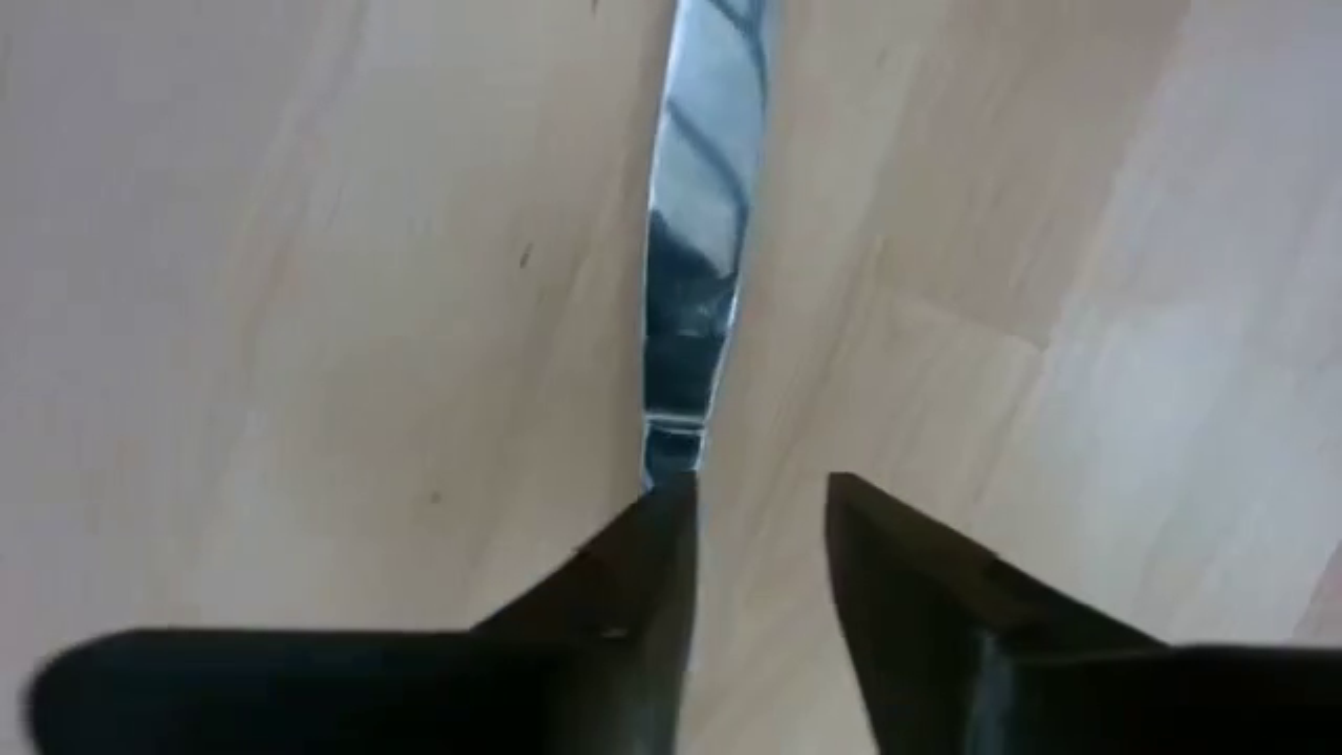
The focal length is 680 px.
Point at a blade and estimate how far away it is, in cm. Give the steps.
Location: (716, 95)
Opposite edges: (648, 233), (744, 248)
Size in pixels = sqrt((744 - 648)**2 + (248 - 233)**2) = 97 px
True size ~ 1.8 cm
Distance = focal length * true size / size in pixels = 680 * 1.8 / 97 = 12.6 cm
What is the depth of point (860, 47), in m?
0.123
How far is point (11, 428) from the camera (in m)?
0.113
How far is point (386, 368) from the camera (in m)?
0.120
